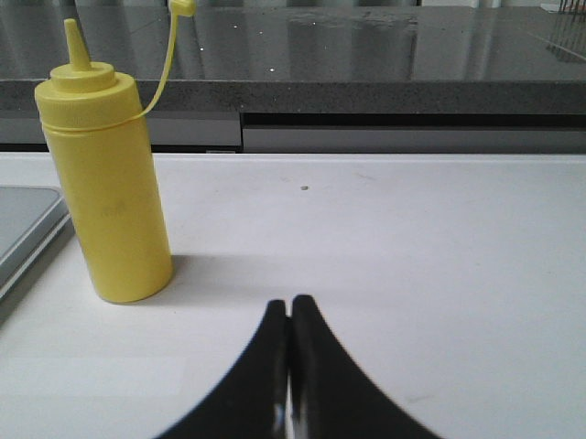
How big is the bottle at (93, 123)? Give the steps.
Actual size ≈ 19.9 cm
Opposite edges: (65, 20), (141, 298)
Apparent size = √((141 − 65)² + (298 − 20)²) = 288 px
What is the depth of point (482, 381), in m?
0.288
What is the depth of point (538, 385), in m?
0.285
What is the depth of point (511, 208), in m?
0.463
